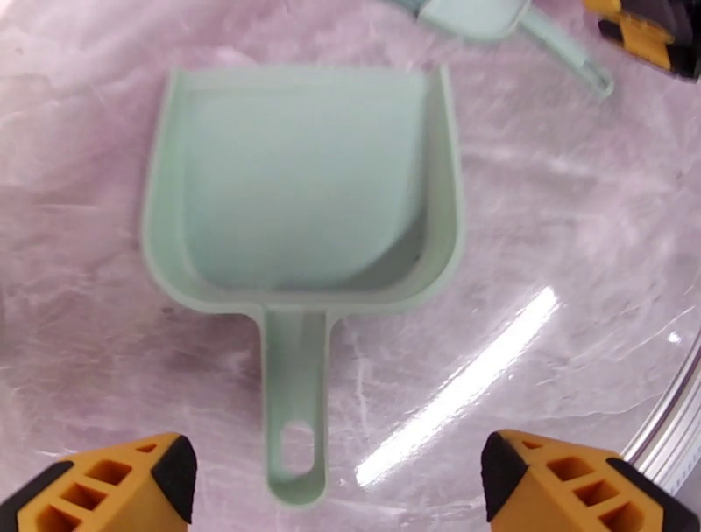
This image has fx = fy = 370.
Report the point-to-point distance between the spot at (570, 71) and the spot at (213, 47). [centimeters] Return JSON. -> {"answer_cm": 22}
Tell me how far into the scene the spot at (119, 416) sits, measured from the camera. [centimeters] Return JSON. -> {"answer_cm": 17}
What's the depth to the spot at (442, 255)? [centimeters] Return JSON. -> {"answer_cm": 17}
